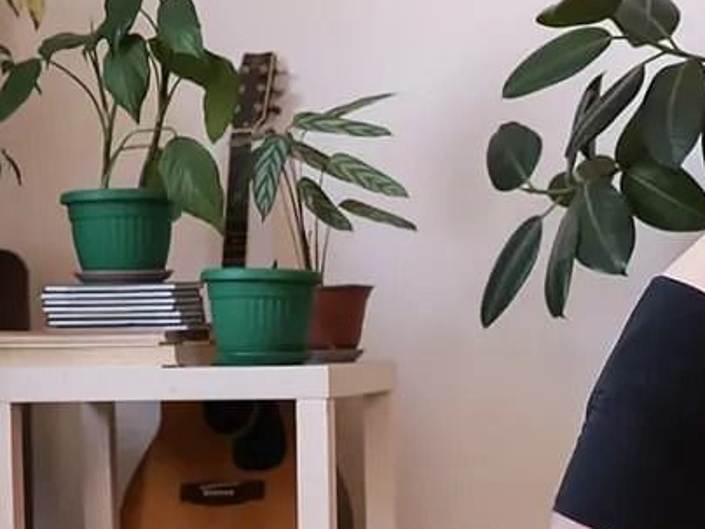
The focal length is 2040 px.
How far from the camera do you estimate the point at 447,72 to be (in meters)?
3.91

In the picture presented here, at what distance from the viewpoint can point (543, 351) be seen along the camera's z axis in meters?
3.87

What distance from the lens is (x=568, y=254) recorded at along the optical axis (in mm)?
3427

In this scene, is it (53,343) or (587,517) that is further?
(53,343)

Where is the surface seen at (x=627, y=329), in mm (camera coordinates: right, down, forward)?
(310, 72, 2284)

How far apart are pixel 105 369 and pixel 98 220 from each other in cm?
28

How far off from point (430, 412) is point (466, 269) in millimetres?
285

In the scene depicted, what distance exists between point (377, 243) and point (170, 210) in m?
0.53

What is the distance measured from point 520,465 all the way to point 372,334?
38 cm

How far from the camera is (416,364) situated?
3.92m

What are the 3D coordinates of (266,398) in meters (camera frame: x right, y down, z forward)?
(-0.14, 0.22, 3.37)

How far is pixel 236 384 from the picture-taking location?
3.29m

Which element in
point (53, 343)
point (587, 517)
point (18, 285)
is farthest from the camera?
point (18, 285)

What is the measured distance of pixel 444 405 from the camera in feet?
12.8

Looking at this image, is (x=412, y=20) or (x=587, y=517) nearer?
(x=587, y=517)

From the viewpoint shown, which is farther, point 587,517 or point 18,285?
point 18,285

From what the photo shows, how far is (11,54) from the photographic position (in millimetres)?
4040

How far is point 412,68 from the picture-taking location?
154 inches

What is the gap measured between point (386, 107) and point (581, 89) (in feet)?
1.23

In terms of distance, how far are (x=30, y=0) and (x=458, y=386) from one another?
1.08 m

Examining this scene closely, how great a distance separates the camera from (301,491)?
3.26 metres

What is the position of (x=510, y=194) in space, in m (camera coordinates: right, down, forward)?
(0.30, -0.13, 3.90)

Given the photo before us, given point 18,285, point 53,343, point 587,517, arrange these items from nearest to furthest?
point 587,517 → point 53,343 → point 18,285
